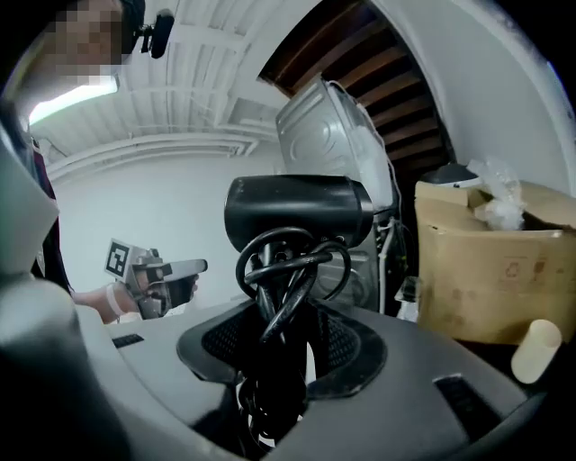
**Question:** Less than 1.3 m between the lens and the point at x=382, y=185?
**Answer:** yes

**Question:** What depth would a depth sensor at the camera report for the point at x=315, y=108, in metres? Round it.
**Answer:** 0.59

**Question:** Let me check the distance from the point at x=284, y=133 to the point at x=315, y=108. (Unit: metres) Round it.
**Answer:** 0.28

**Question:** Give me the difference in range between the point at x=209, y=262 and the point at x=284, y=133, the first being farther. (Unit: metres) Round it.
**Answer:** 0.91

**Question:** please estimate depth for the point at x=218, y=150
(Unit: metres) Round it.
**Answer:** 1.73

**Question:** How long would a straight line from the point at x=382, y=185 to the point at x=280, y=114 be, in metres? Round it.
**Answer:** 0.82

